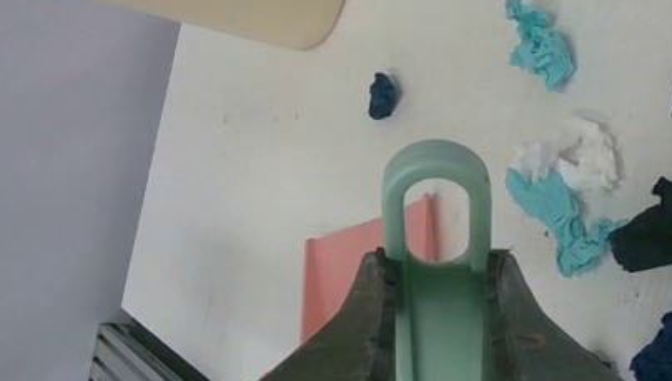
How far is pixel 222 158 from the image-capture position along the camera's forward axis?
780 millimetres

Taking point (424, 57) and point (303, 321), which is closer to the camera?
point (424, 57)

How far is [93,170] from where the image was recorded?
0.923 m

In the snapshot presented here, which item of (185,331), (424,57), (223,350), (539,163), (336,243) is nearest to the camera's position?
(539,163)

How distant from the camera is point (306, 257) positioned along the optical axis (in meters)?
0.627

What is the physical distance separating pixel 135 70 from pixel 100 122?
7.4 centimetres

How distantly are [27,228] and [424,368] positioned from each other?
2.776ft

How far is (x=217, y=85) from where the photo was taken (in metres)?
0.809

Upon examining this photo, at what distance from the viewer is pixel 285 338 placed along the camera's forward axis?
2.125 feet

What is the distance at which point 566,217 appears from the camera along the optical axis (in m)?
0.411

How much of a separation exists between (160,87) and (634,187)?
68.0 centimetres

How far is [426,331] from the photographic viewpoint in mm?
142

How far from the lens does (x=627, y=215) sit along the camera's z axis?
39.3 centimetres

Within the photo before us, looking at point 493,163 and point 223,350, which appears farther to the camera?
point 223,350

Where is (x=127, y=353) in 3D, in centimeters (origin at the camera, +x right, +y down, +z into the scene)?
(-24.1, 19.3, 90.2)

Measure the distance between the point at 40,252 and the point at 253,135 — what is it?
348 mm

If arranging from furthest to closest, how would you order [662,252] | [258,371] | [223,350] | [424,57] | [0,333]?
[0,333]
[223,350]
[258,371]
[424,57]
[662,252]

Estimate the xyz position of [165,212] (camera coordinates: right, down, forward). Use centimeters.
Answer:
(-19.0, 2.5, 86.7)

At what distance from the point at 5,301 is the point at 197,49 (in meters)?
0.373

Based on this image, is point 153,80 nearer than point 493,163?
No

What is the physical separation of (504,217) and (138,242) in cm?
56.7

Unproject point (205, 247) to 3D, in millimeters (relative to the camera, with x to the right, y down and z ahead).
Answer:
(-131, 59, 781)

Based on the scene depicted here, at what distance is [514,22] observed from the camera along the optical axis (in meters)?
0.478
